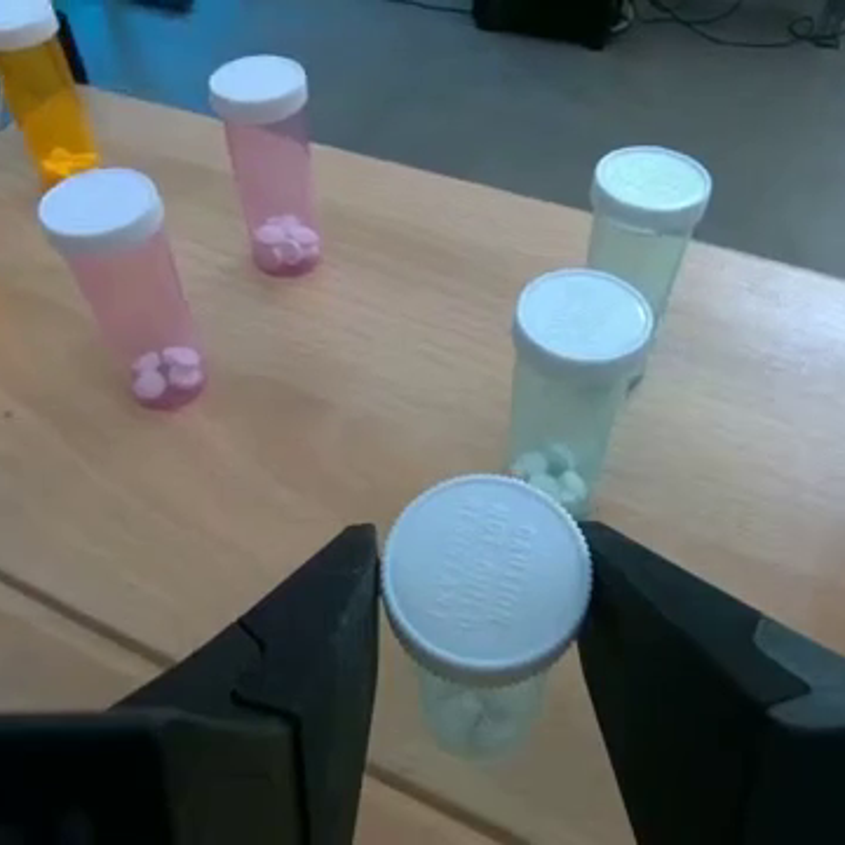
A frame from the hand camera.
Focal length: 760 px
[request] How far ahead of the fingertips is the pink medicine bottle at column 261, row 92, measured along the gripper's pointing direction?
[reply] Roughly 12.4 cm
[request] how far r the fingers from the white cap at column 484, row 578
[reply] Roughly 1.7 cm
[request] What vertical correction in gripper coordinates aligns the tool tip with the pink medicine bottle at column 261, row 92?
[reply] Up by 6.7 cm
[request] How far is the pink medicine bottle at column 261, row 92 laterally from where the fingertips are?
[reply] Left by 5.2 cm
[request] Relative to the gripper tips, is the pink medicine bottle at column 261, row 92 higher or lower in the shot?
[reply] Higher
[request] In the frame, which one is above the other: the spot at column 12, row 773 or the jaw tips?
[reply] The jaw tips
